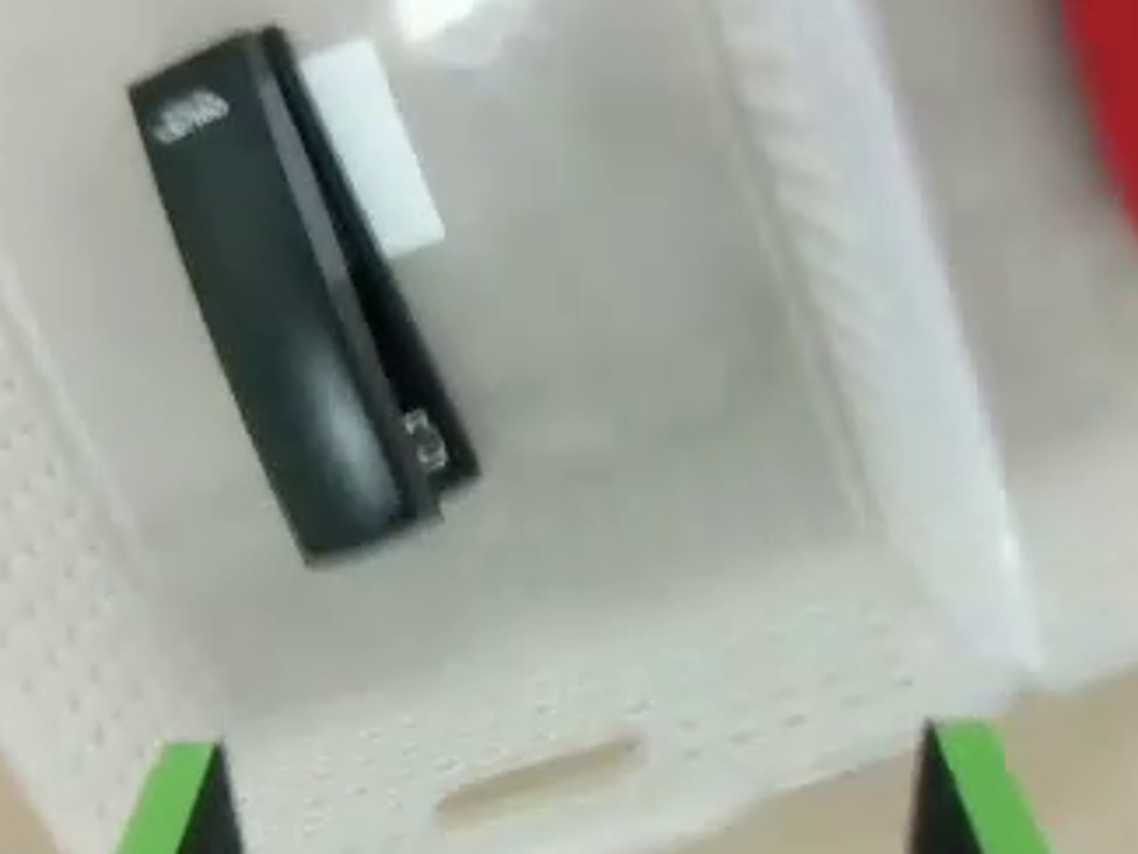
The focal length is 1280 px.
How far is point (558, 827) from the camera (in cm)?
26.3
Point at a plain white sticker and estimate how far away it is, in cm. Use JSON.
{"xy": [351, 89], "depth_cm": 28.7}
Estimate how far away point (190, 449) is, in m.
0.315
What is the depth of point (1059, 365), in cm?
29.8
